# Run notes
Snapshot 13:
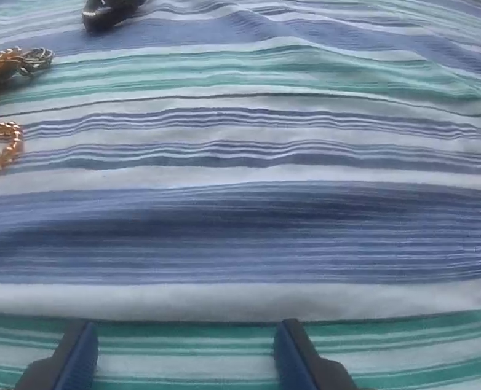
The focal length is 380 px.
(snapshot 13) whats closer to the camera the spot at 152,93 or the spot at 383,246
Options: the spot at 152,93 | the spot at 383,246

the spot at 383,246

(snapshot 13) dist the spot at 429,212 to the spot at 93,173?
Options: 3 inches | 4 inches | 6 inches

6 inches

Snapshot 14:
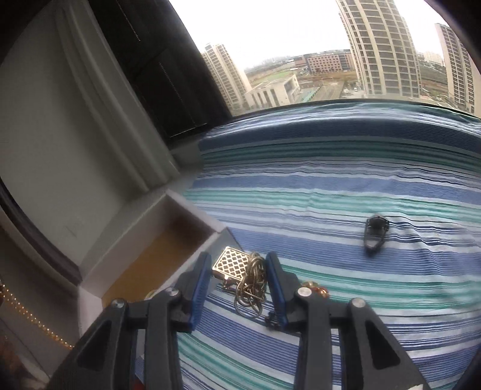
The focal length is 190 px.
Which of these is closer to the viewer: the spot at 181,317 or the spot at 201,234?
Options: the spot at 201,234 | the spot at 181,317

the spot at 181,317

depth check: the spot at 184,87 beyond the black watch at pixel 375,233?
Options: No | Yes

Yes

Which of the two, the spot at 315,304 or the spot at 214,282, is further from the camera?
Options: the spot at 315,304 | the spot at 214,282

the spot at 214,282

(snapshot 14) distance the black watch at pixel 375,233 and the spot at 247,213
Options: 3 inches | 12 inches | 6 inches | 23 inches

12 inches

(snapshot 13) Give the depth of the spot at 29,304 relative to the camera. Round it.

5 inches.

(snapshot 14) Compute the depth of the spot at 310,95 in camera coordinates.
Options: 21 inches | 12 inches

21 inches

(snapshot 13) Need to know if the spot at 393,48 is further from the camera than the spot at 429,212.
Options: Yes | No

Yes

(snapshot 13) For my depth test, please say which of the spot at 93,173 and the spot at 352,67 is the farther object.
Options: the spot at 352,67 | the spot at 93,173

the spot at 352,67

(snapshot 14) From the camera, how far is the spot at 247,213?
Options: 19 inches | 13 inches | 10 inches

19 inches

